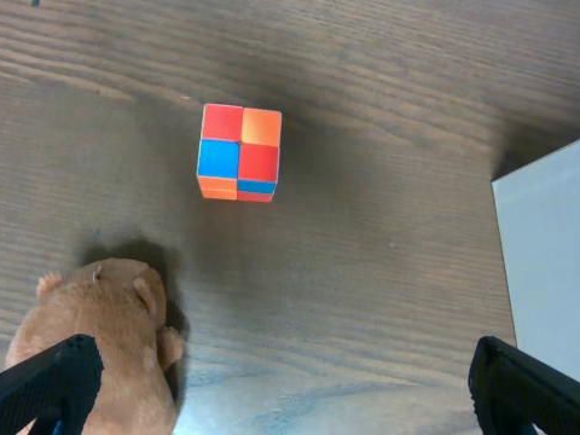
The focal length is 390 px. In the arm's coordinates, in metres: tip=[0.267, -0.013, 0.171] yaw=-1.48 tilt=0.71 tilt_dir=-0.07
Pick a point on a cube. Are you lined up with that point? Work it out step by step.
Cube: at (237, 164)
Where the gripper would land if it went straight down: (242, 330)
Offset right in the image ≈ -0.009 m
Offset up in the image ≈ 0.100 m
Image right, in the arm's axes = (cos(yaw), sin(yaw)) = (cos(-1.48), sin(-1.48)) = (0.091, -0.996)
Image up, in the arm's axes = (-sin(yaw), cos(yaw)) = (0.996, 0.091)
Move = offset right × image right + offset up × image up = -0.009 × (0.091, -0.996) + 0.100 × (0.996, 0.091) = (0.099, 0.018) m
Goal = tip + move = (0.267, -0.013) + (0.099, 0.018) = (0.366, 0.005) m
Length of the move = √(0.099² + 0.018²) = 0.101 m
Lined up (within 0.02 m)? 0.101 ≥ 0.02, so no
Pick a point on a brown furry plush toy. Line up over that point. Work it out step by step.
Brown furry plush toy: at (103, 302)
Where the gripper would land if it went straight down: (242, 330)
Offset right in the image ≈ -0.074 m
Offset up in the image ≈ 0.016 m
Image right, in the arm's axes = (cos(yaw), sin(yaw)) = (cos(-1.48), sin(-1.48)) = (0.091, -0.996)
Image up, in the arm's axes = (-sin(yaw), cos(yaw)) = (0.996, 0.091)
Move = offset right × image right + offset up × image up = -0.074 × (0.091, -0.996) + 0.016 × (0.996, 0.091) = (0.009, 0.075) m
Goal = tip + move = (0.267, -0.013) + (0.009, 0.075) = (0.276, 0.062) m
Length of the move = √(0.009² + 0.075²) = 0.076 m
Lined up to begin with (within 0.02 m)? 0.076 ≥ 0.02, so no
